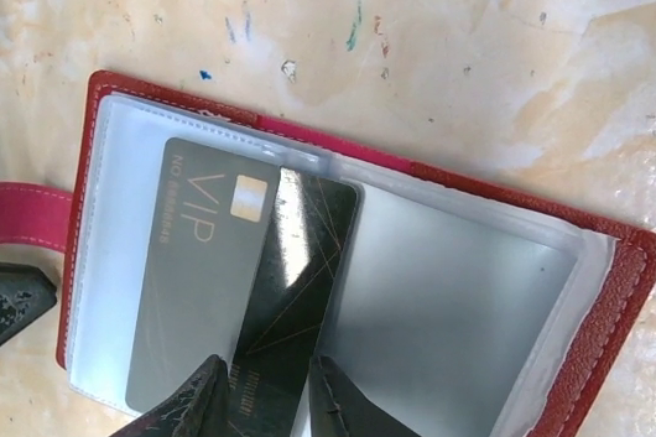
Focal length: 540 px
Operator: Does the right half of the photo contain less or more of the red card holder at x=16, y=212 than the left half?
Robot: Less.
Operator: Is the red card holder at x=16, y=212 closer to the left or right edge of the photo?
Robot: Left.
